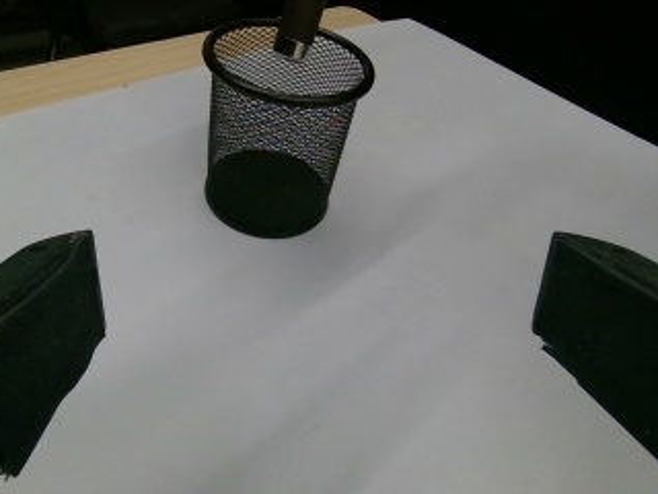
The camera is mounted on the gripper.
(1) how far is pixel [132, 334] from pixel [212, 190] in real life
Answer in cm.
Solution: Around 10.1 centimetres.
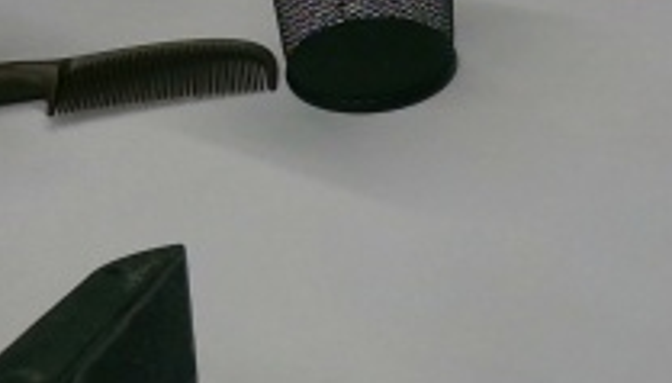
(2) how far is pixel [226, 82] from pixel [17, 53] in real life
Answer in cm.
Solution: Around 13.6 centimetres.
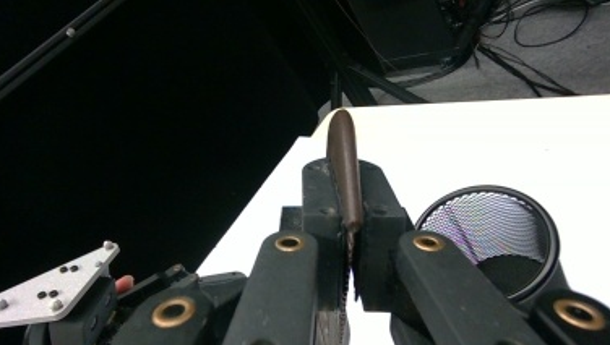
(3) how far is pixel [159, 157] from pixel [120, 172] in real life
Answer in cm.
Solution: Around 13.1 centimetres.
